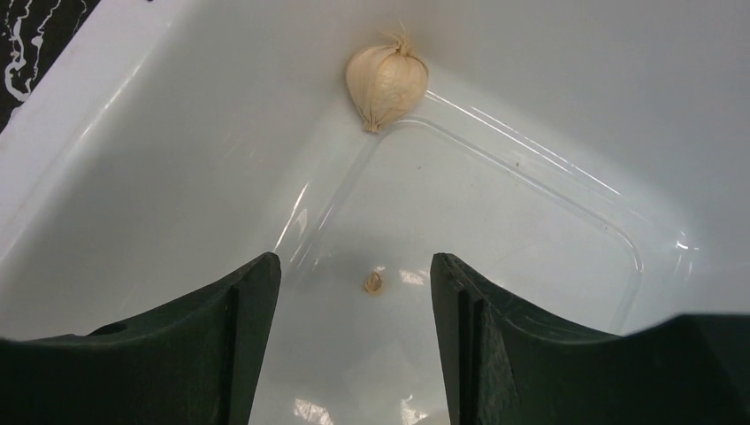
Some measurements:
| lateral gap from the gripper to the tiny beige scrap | right by 7 mm |
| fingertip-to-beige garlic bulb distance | 116 mm |
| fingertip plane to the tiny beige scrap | 38 mm |
